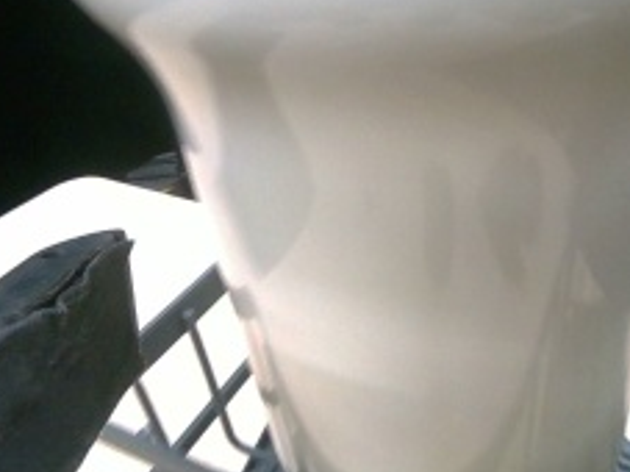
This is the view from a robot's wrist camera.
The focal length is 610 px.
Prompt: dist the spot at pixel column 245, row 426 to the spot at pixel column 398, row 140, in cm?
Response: Roughly 21.6 centimetres in a straight line.

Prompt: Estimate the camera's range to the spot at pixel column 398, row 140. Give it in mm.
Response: I'd say 60 millimetres.

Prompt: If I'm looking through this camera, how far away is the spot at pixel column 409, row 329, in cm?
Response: The camera is 7.9 centimetres from the spot at pixel column 409, row 329.

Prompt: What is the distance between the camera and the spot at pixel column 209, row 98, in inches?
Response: 2.6 inches, roughly.

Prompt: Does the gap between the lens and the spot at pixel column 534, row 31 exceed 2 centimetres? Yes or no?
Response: Yes

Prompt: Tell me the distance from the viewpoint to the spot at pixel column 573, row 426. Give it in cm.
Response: 9.7 centimetres, roughly.

